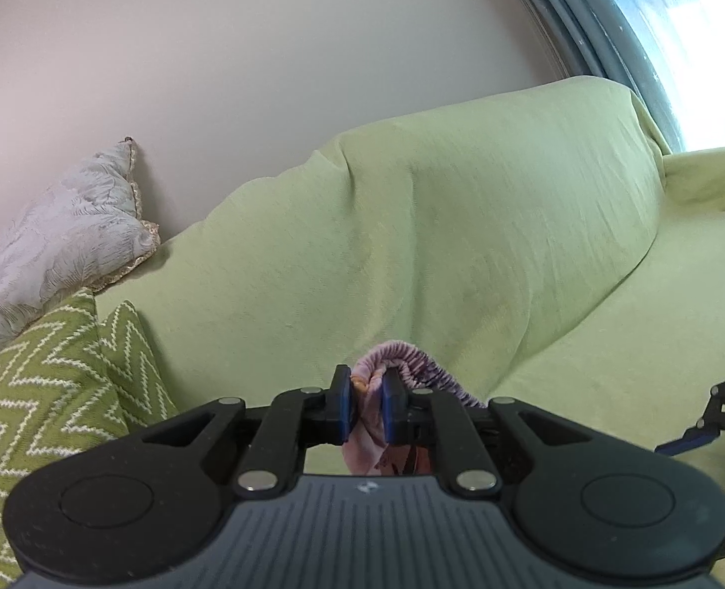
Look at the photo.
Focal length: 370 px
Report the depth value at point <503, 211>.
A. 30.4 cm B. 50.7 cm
B
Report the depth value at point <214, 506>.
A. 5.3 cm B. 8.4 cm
A
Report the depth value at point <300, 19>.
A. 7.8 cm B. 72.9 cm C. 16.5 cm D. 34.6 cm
B
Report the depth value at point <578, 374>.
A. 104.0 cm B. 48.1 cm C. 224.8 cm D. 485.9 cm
B
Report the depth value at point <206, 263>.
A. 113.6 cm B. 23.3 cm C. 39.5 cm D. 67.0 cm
C
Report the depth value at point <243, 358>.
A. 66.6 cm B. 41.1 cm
B
